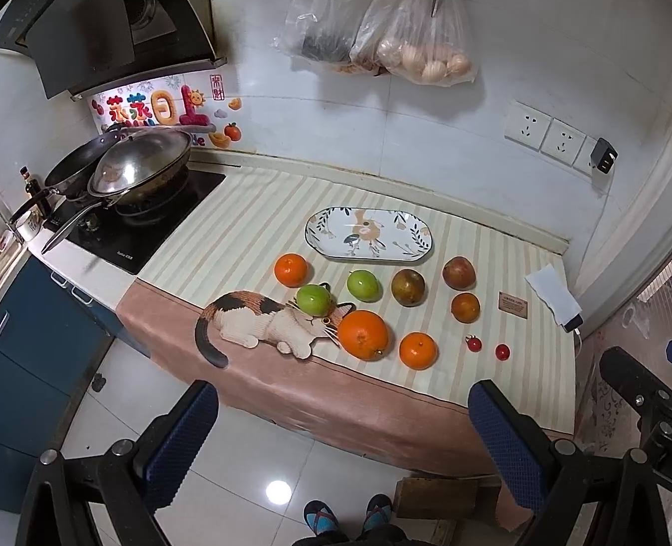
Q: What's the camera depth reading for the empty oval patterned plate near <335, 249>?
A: About 25.2 in.
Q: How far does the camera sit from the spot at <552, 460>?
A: About 2.3 in.
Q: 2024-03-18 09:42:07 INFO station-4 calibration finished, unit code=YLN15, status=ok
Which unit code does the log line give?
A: The log line gives the unit code YLN15.
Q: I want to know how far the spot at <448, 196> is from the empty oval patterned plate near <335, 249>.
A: About 12.8 in.
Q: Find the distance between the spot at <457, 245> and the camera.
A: About 26.2 in.
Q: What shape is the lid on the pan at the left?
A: The lid is round and domed.
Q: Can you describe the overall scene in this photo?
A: This is a kitchen seen from above, with a striped covering on the counter where assorted fruit and a decorated dish are laid out. Pans sit on a stove to the left, and plastic bags hang on the wall. Two dark gripper arms reach in from the bottom corners, and someone's feet in sandals show on the tiled floor.
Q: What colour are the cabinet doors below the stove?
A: Dark blue
